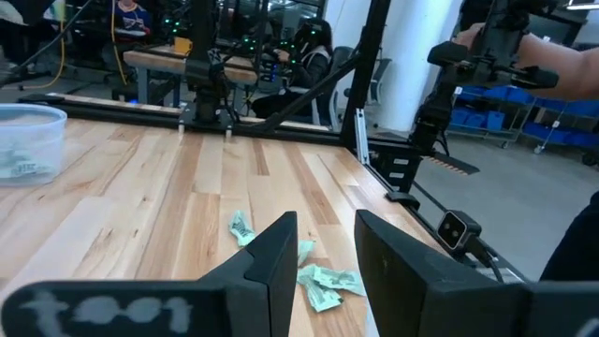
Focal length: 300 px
How far is the spot at pixel column 577, row 117 from me, looking through this camera?
=> Roughly 15.5 feet from the viewpoint.
I want the one farther from the camera, the spot at pixel column 146, row 33 or the spot at pixel column 529, row 184.
=> That would be the spot at pixel column 529, row 184.
Find the distance between the spot at pixel column 310, row 231 and the camera.
=> Maybe 1.4 feet.
Report the depth value at the spot at pixel column 527, row 192.
=> That's 11.1 feet.
What's the z-distance of the spot at pixel column 452, row 227 from the camera?
=> Around 1.4 feet.
